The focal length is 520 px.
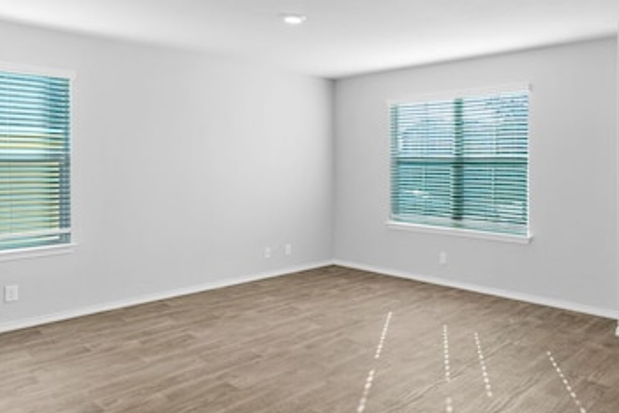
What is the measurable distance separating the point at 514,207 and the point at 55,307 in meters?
4.20

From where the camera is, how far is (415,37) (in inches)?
170

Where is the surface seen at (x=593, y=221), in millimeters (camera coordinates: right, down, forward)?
(2545, 147, 4332)

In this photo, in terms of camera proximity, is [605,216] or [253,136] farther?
[253,136]

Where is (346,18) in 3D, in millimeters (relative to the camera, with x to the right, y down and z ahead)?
(286, -1421, 3834)

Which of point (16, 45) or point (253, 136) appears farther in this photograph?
point (253, 136)

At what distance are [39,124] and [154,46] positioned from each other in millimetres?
1204

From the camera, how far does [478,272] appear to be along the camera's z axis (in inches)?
209

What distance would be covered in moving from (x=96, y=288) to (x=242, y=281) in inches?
58.0

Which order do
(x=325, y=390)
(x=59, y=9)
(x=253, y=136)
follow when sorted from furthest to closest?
(x=253, y=136)
(x=59, y=9)
(x=325, y=390)

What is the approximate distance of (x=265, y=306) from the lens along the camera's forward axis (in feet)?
16.9

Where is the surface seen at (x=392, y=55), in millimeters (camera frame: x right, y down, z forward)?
(847, -1532, 5106)

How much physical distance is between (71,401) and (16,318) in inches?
69.2

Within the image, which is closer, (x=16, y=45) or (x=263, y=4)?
(x=263, y=4)

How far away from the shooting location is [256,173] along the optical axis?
6147 millimetres

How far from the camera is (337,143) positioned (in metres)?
6.83

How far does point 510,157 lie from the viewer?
16.3 ft

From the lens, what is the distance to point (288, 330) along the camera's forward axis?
173 inches

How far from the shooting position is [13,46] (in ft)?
15.1

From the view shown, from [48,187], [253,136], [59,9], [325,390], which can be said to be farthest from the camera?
[253,136]

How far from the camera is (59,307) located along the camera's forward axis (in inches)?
197

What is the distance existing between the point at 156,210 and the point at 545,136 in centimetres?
384

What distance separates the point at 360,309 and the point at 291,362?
4.23 ft
